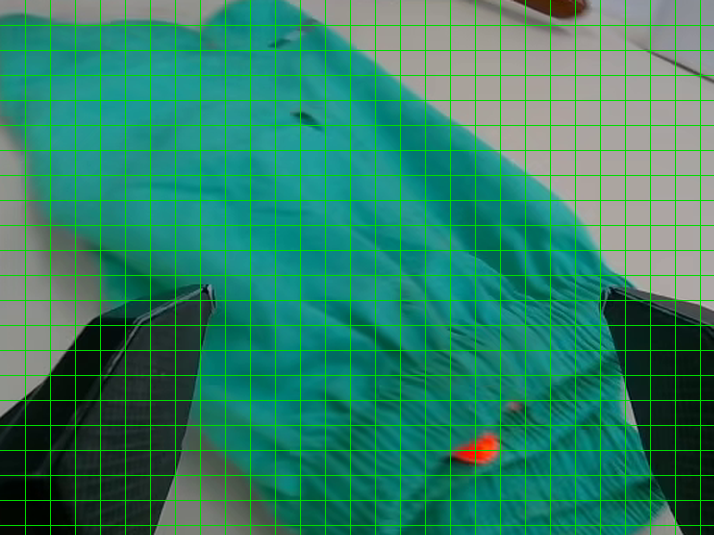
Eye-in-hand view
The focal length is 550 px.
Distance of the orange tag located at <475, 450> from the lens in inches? 5.7 inches.
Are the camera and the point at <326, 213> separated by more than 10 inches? No.
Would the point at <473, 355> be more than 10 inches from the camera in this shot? No.
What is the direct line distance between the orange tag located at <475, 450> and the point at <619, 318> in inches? 2.6 inches.
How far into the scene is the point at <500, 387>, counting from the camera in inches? 6.0 inches.
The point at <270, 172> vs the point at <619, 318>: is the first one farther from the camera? Yes.
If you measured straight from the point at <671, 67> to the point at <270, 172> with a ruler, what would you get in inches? 18.1 inches.
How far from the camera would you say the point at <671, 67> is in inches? 19.6 inches.
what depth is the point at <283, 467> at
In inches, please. 5.1 inches.
